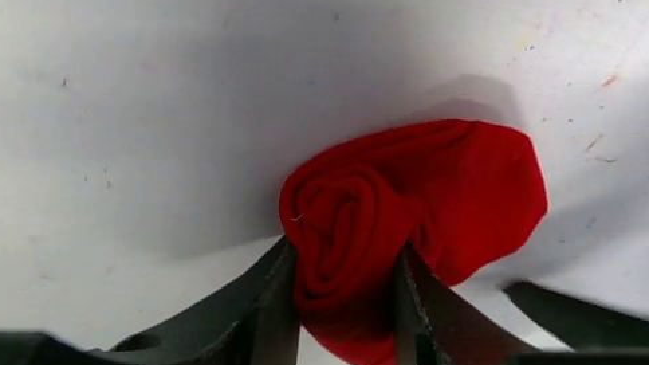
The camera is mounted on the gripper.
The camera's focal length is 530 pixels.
Should you shift left or right to be lined up with the red fabric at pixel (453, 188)?
Right, as far as I can tell.
How far in front of the tool tip does the red fabric sit along the gripper's pointing direction, ignoring sideways offset?
18 mm in the pointing direction.
